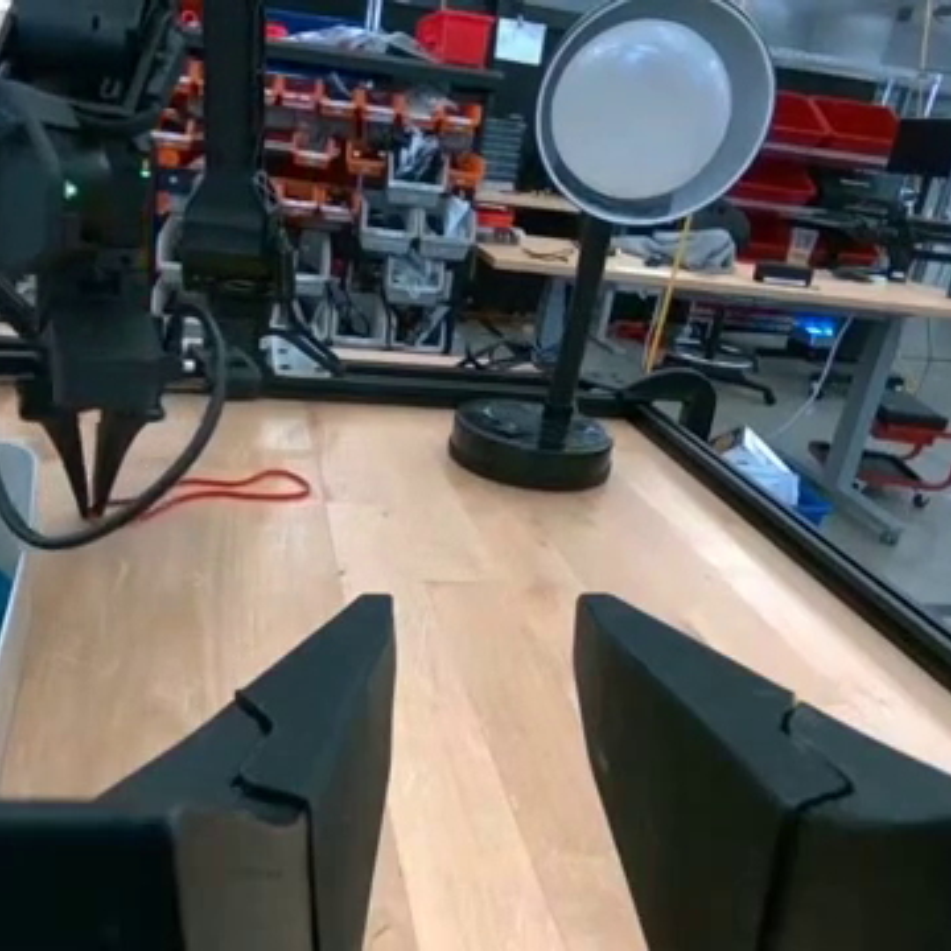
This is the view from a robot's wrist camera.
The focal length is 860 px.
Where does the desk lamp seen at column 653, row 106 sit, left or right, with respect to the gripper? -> right
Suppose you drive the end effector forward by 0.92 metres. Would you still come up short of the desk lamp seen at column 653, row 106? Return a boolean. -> false
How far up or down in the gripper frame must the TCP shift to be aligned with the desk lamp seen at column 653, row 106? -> up: 0.081 metres
